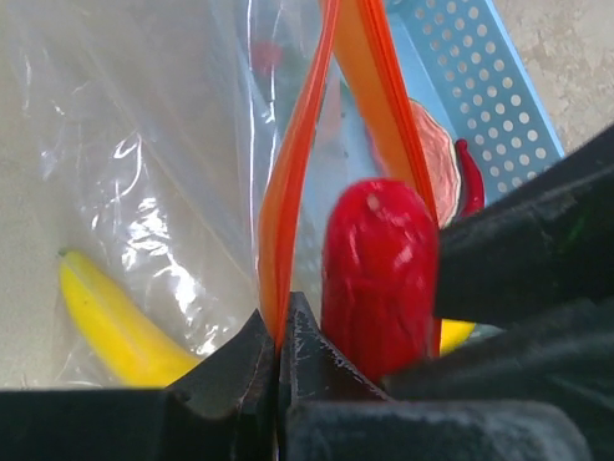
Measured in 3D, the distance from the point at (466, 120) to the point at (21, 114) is thirty-three centimetres.
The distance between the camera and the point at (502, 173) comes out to forty centimetres.
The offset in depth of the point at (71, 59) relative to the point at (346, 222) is twenty-two centimetres.
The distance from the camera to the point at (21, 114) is thirty centimetres.
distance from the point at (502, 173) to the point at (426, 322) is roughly thirty-three centimetres
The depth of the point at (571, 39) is fifty-one centimetres.
